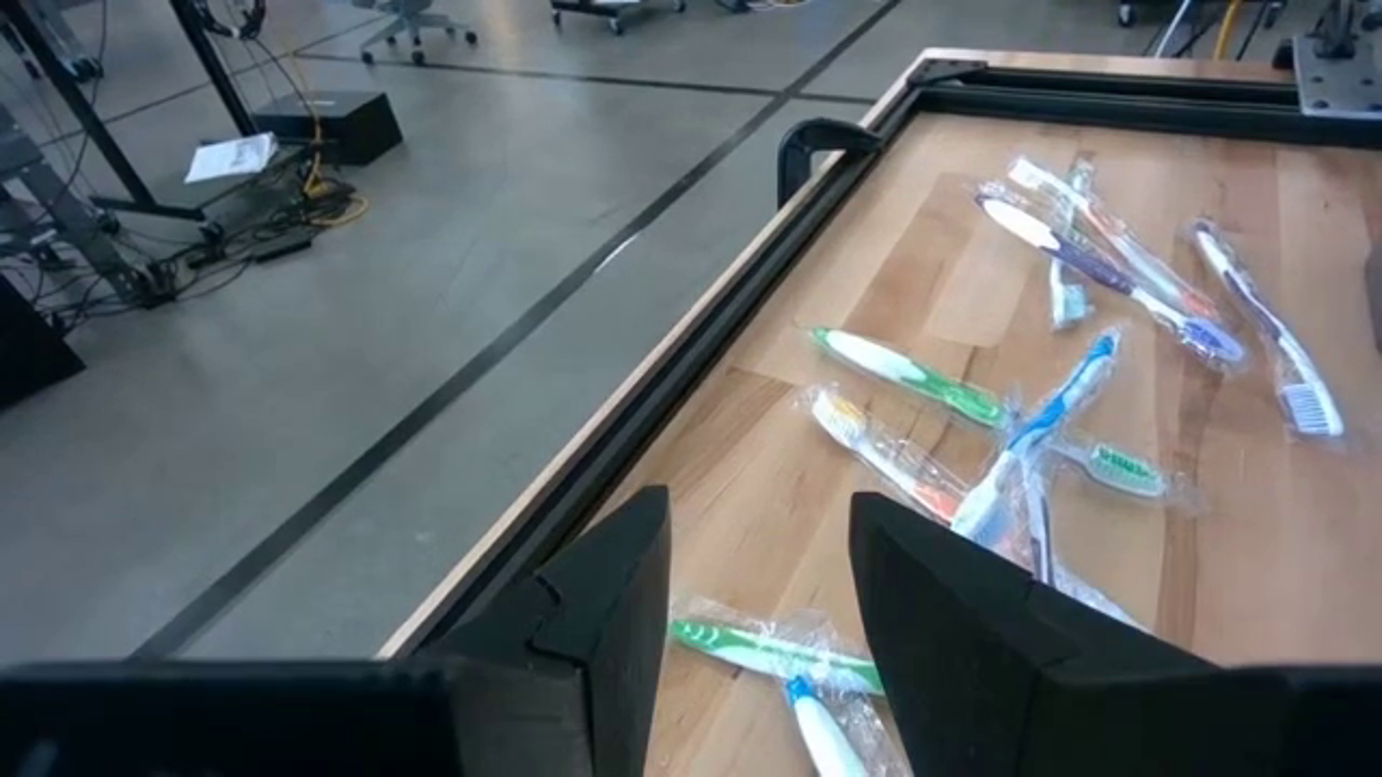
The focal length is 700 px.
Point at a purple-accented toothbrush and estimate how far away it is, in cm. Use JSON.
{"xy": [1201, 335], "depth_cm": 36.5}
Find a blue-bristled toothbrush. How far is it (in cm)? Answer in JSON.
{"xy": [1311, 413], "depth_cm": 31.8}
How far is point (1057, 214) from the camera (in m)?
0.467
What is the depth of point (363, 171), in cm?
290.4
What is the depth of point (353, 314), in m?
2.110
